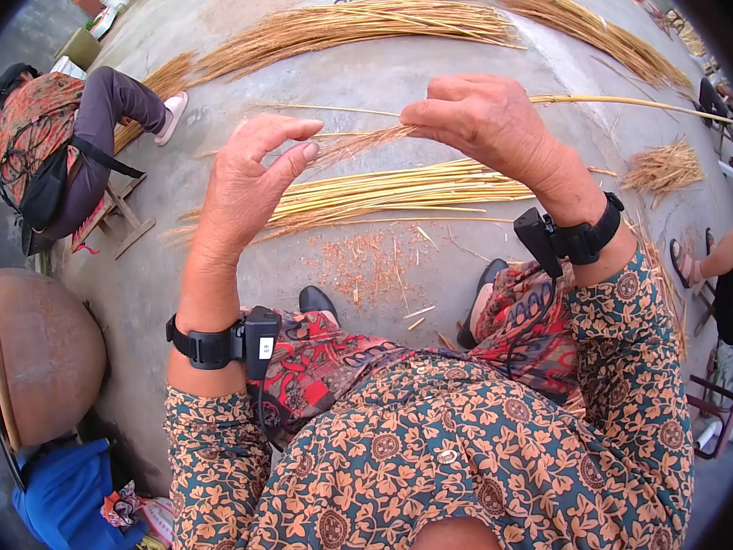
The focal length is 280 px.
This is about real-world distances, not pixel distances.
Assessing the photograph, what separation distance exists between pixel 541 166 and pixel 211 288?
0.27 m

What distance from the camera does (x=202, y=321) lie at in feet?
0.66

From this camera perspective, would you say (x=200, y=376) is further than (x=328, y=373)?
No

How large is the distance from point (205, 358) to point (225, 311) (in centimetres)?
4.6

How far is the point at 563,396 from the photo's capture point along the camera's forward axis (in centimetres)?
28.3

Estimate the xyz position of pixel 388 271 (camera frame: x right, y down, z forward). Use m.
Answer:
(0.053, -0.008, 0.701)

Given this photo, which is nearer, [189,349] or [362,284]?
[189,349]

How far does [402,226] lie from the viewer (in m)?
0.70

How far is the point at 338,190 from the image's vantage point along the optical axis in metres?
0.69

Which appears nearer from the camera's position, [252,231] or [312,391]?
[252,231]

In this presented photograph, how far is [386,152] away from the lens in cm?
71.6

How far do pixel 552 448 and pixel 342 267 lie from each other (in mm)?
618

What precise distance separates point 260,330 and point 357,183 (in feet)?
1.77

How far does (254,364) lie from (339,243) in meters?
0.50

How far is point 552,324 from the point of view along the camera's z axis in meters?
0.28

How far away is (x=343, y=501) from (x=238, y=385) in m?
0.16

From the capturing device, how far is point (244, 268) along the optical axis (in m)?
0.73

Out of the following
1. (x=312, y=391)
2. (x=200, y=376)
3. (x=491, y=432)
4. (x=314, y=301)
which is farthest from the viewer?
(x=314, y=301)

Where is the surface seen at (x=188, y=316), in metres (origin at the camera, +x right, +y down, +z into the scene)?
(-0.147, 0.033, 0.197)

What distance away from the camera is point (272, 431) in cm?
31.5

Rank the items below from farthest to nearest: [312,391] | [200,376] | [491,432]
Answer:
[312,391], [200,376], [491,432]

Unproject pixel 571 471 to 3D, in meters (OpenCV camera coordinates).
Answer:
(0.141, 0.128, 0.116)

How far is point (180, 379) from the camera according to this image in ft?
0.68
